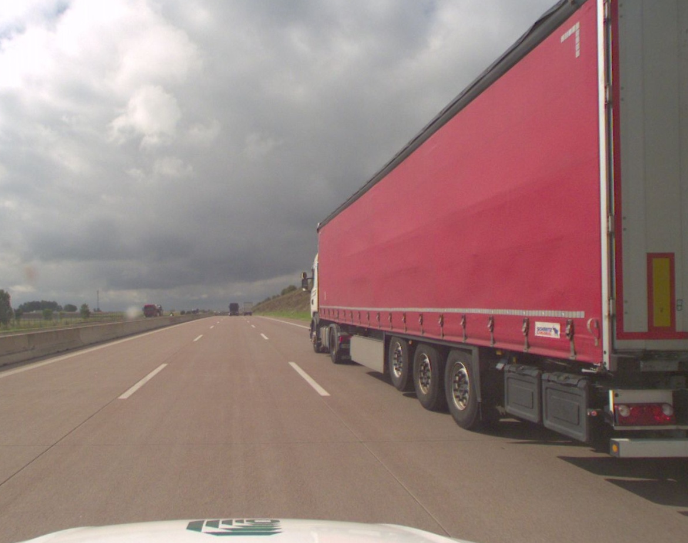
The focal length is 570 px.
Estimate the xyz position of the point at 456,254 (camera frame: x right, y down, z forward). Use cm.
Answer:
(128, -19, 734)

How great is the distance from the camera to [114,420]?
7259 mm

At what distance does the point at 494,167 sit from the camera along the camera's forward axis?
6410 millimetres

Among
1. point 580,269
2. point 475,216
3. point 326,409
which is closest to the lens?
point 580,269

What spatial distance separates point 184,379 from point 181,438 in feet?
17.9

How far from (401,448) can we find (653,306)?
9.77 ft

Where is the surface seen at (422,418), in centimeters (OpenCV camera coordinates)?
(97, 194, 784)

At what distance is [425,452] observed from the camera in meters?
6.05

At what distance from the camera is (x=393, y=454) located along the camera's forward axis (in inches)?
232

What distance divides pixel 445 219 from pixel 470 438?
2662 mm

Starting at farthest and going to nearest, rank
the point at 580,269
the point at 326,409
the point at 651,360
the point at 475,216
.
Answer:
the point at 326,409 > the point at 475,216 > the point at 580,269 > the point at 651,360

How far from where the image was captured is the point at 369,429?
710 centimetres

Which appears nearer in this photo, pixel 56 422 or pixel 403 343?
pixel 56 422

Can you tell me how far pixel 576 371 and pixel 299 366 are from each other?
983 cm

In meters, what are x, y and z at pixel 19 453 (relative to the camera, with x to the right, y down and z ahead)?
(-3.45, 1.92, 5.42)

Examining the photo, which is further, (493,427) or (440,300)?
(440,300)

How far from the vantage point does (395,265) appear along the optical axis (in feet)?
32.4

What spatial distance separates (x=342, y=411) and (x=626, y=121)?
5.23m

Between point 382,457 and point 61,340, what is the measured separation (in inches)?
715

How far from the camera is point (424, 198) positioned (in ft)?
28.4

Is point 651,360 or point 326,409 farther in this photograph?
point 326,409

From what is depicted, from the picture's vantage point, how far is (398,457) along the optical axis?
231 inches

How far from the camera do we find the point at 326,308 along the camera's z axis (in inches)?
645
